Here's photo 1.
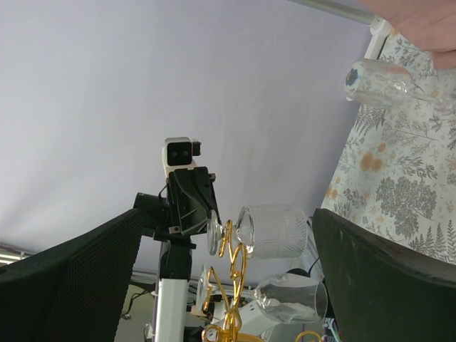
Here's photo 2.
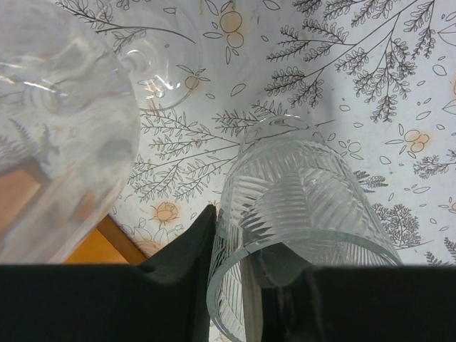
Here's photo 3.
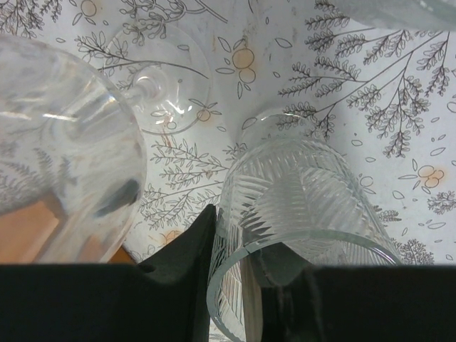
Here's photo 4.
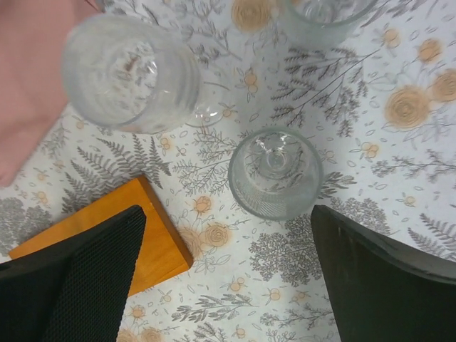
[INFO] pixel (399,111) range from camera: 12 inches
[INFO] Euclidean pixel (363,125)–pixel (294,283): 7 inches
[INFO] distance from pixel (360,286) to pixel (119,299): 4 inches
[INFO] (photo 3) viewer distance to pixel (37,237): 10 inches
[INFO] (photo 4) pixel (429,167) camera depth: 12 inches
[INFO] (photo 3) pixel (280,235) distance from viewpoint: 4 inches
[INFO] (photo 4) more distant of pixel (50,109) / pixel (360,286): pixel (50,109)
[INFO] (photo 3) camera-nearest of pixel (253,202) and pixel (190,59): pixel (253,202)
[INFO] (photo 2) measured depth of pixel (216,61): 7 inches
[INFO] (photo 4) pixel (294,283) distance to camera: 14 inches
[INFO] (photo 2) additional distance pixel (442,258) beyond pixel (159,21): 3 inches
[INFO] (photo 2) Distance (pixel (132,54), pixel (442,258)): 11 inches
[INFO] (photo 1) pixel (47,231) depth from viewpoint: 35 inches
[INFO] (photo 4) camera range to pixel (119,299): 5 inches
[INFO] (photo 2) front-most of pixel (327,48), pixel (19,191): pixel (327,48)
